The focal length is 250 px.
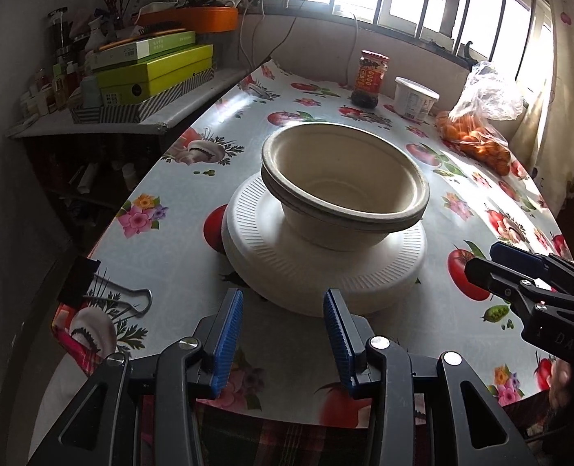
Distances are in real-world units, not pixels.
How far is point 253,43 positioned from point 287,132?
665mm

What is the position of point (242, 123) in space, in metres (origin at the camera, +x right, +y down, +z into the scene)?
(-0.070, -0.173, 0.365)

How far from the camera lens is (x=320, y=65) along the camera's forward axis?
644 millimetres

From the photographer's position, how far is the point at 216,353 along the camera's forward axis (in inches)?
2.91

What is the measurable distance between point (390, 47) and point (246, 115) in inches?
22.02

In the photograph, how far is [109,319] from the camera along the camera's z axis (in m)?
0.147

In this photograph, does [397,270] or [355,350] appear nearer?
[355,350]

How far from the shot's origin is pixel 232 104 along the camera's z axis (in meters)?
0.396

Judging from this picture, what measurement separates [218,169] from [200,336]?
23.2 cm

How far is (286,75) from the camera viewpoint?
1.972ft

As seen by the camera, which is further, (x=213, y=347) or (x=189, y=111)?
(x=189, y=111)

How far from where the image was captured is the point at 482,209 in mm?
305

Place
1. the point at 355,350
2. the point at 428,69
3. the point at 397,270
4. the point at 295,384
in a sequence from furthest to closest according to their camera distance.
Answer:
the point at 428,69, the point at 397,270, the point at 295,384, the point at 355,350

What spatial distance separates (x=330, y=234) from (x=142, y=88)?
44.0 centimetres

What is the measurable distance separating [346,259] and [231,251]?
0.086 m

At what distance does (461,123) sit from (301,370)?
604 millimetres

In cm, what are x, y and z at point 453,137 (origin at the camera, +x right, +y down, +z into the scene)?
(38.4, -21.8, 45.2)

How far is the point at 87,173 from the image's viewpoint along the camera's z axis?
60.9 cm

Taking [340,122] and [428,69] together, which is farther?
[428,69]

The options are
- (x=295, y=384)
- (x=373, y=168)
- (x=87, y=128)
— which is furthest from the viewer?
(x=87, y=128)

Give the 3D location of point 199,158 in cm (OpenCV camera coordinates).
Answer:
(-10.8, -9.3, 28.9)

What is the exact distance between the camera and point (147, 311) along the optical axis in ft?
0.521

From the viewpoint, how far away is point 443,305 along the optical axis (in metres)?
0.188
